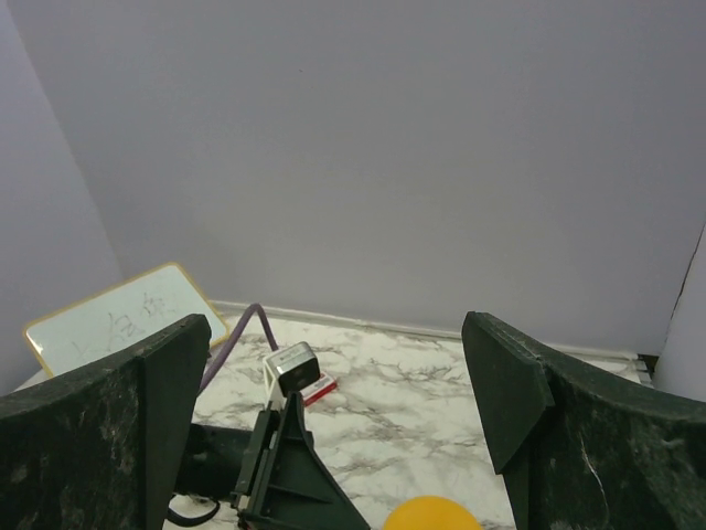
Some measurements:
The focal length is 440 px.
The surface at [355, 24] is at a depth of 25.6 inches.
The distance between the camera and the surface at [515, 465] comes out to 4.1 inches.
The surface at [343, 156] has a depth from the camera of 30.1 inches.
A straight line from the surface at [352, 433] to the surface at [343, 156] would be 18.2 inches long.
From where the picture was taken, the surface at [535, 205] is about 28.0 inches away.
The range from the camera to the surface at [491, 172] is 27.8 inches.
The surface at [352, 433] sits 26.7 inches from the camera.
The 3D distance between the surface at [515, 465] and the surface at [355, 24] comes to 27.0 inches.
